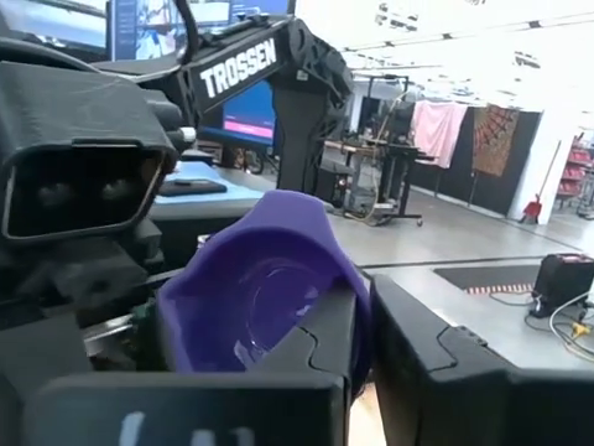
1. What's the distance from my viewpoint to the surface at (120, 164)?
132 mm
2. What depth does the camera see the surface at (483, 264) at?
4318 mm
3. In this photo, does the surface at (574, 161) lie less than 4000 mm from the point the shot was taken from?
No
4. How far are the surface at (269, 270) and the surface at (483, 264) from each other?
4706 mm
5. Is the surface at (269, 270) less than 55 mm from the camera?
No
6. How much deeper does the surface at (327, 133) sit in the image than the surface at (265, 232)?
327 mm
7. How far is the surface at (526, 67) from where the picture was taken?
5806 mm
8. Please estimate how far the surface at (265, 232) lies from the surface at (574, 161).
7485 mm
